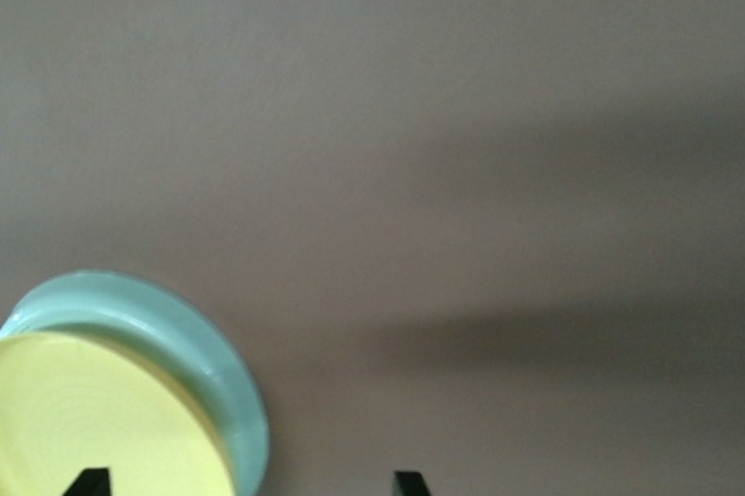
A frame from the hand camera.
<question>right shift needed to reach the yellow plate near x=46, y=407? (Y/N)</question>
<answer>N</answer>
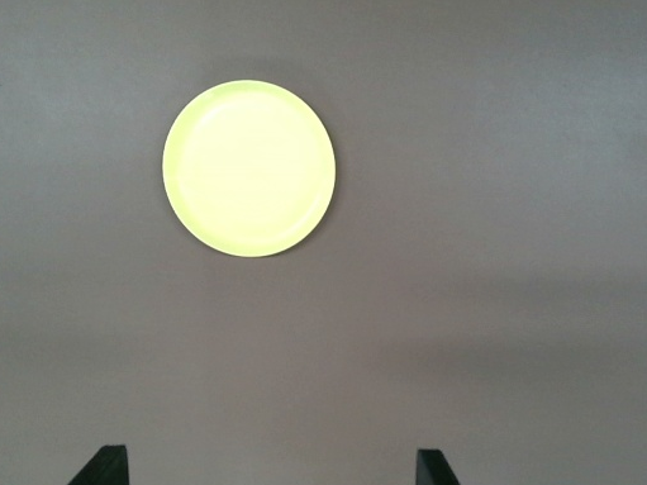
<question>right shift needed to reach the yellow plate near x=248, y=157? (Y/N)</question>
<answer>N</answer>
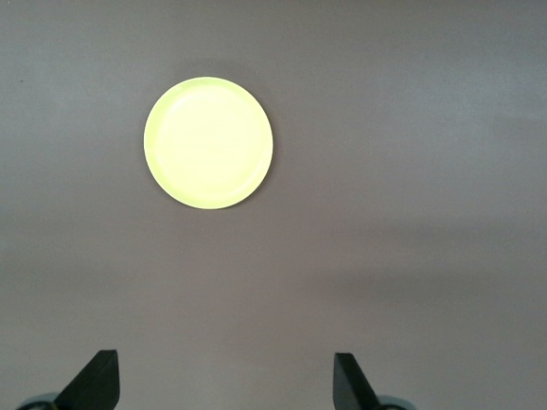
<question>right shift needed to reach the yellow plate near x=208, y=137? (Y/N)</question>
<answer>N</answer>
